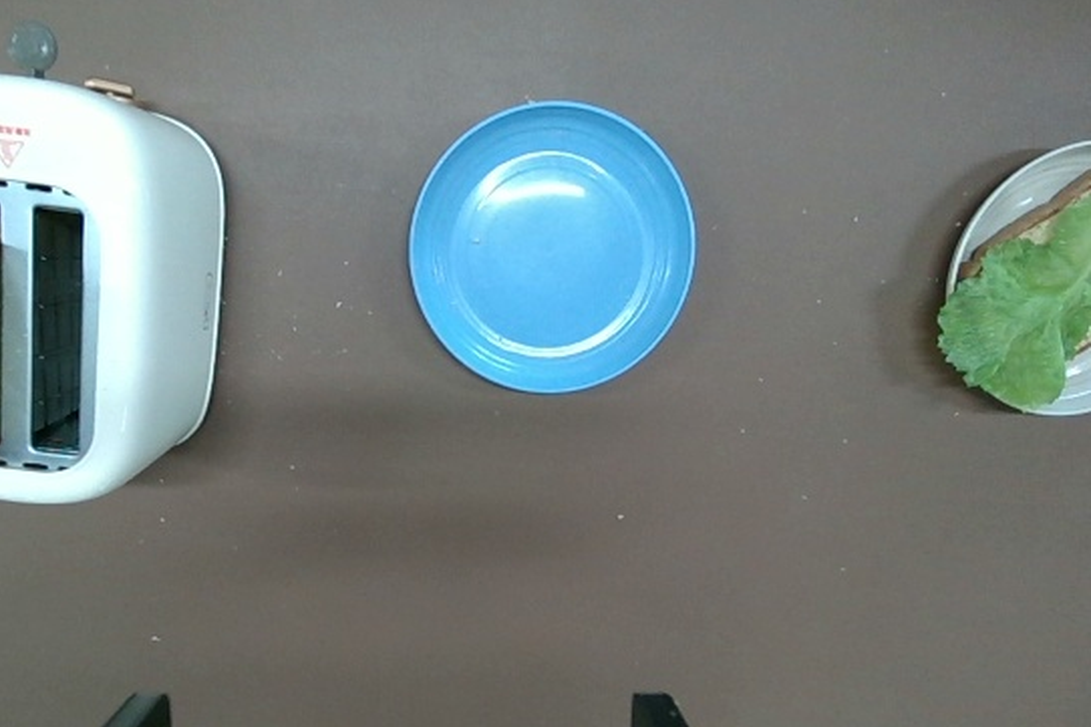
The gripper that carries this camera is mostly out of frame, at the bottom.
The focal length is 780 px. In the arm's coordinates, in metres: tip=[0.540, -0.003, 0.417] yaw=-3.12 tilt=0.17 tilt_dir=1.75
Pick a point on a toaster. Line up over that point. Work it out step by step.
Toaster: at (99, 190)
Spot straight below the gripper: (423, 355)
Offset right in the picture: about -0.158 m
Offset up in the picture: about 0.116 m
Picture right, in the arm's axes = (cos(yaw), sin(yaw)) = (cos(-3.12), sin(-3.12)) = (-1.000, -0.022)
Picture up, in the arm's axes = (-sin(yaw), cos(yaw)) = (0.022, -1.000)
Move = offset right * picture right + offset up * picture up = -0.158 * (-1.000, -0.022) + 0.116 * (0.022, -1.000) = (0.161, -0.113) m
Goal = tip + move = (0.540, -0.003) + (0.161, -0.113) = (0.701, -0.116) m
Length of the move = sqrt(0.161^2 + (-0.113)^2) = 0.197 m
Already lined up (within 0.02 m)? 0.197 >= 0.02, so no
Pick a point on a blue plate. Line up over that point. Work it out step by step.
Blue plate: at (552, 226)
Spot straight below the gripper: (423, 355)
Offset right in the picture: about 0.094 m
Offset up in the picture: about 0.091 m
Picture right, in the arm's axes = (cos(yaw), sin(yaw)) = (cos(-3.12), sin(-3.12)) = (-1.000, -0.022)
Picture up, in the arm's axes = (-sin(yaw), cos(yaw)) = (0.022, -1.000)
Move = offset right * picture right + offset up * picture up = 0.094 * (-1.000, -0.022) + 0.091 * (0.022, -1.000) = (-0.092, -0.093) m
Goal = tip + move = (0.540, -0.003) + (-0.092, -0.093) = (0.448, -0.096) m
Length of the move = sqrt((-0.092)^2 + (-0.093)^2) = 0.131 m
Already lined up (within 0.02 m)? 0.131 >= 0.02, so no
